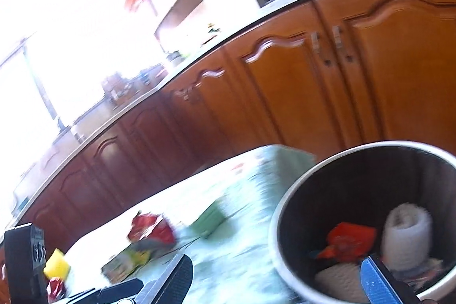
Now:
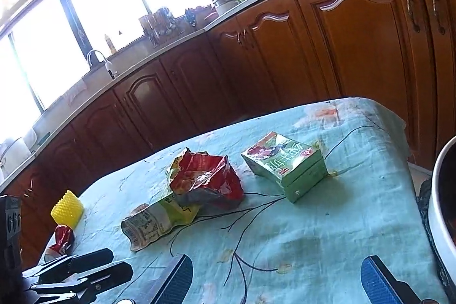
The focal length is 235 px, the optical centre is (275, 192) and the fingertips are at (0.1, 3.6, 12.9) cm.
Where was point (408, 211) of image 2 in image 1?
[266, 234]
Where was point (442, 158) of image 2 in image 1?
[296, 189]
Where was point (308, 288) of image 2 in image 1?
[205, 291]
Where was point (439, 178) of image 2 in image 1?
[289, 205]
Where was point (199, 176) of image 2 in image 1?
[145, 230]
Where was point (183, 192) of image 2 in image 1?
[137, 242]
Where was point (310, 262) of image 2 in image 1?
[209, 275]
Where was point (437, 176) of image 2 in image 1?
[285, 205]
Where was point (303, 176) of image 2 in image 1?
[205, 221]
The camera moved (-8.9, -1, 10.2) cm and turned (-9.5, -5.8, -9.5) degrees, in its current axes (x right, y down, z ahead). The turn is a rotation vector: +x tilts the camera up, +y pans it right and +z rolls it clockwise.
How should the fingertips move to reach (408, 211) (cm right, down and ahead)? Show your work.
Match in image 1: (266, 234)
Lens distortion: too large to triangulate
Depth: about 15.7 cm
Right of the camera: about 10.1 cm
Down from the camera: about 1.4 cm
Offset = (right, down, depth) - fingertips = (10.1, 1.4, 15.7) - (0.1, 3.6, 12.9) = (10.0, -2.2, 2.8) cm
Between the fingers? no
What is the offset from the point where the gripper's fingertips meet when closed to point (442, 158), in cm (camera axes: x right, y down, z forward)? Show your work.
Match in image 1: (296, 189)
Lens distortion: too large to triangulate
Depth: about 15.3 cm
Right of the camera: about 13.6 cm
Down from the camera: about -2.7 cm
Offset = (right, down, depth) - fingertips = (13.6, -2.7, 15.3) - (0.1, 3.6, 12.9) = (13.5, -6.3, 2.4) cm
Between the fingers? no
